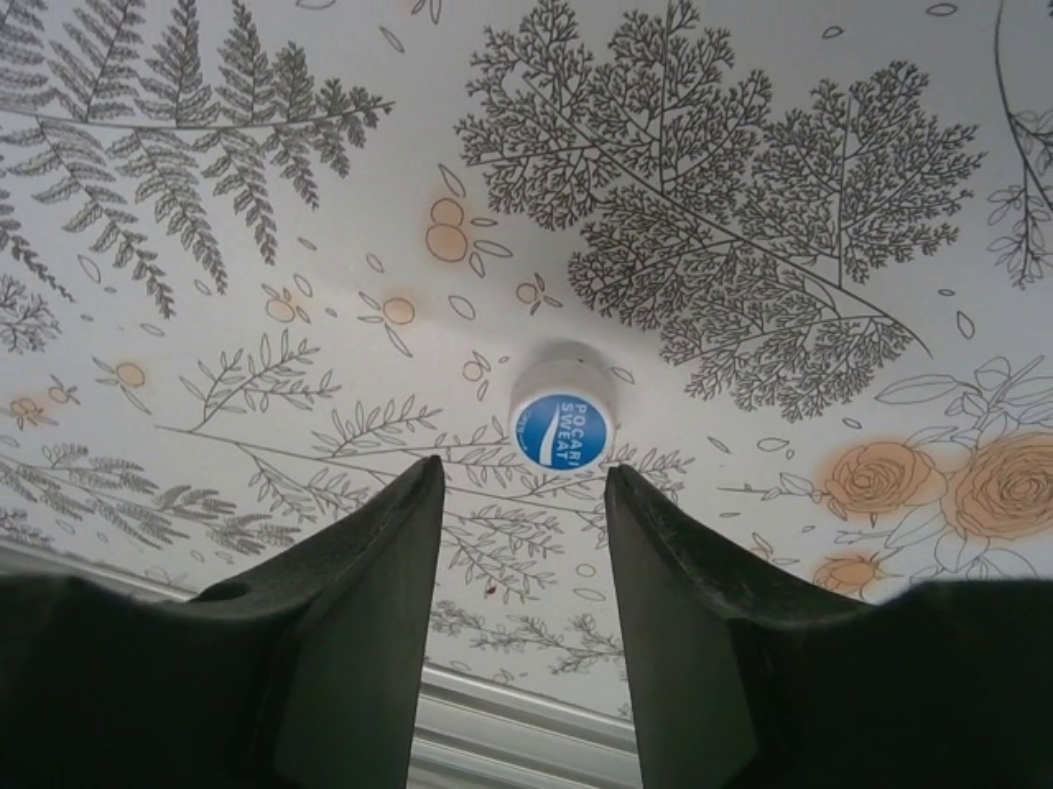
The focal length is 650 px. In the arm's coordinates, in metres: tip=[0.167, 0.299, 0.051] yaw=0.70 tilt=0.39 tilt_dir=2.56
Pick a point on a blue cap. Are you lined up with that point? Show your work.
Blue cap: pixel (560, 431)
Going straight down, the gripper lands at: (535, 415)
Gap right in the picture ≈ 0.007 m
Gap up in the picture ≈ -0.004 m
Picture right, in the arm's axes = (cos(yaw), sin(yaw)) = (cos(0.70), sin(0.70)) = (0.765, 0.644)
Picture up, in the arm's axes = (-sin(yaw), cos(yaw)) = (-0.644, 0.765)
Move = gap right · picture right + gap up · picture up = 0.007 · (0.765, 0.644) + (-0.004) · (-0.644, 0.765) = (0.008, 0.001) m
New position = tip + move = (0.167, 0.299) + (0.008, 0.001) = (0.175, 0.300) m
Length of the move = √(0.008² + 0.001²) = 0.008 m
Lined up (within 0.02 m)? 0.008 < 0.02, so yes
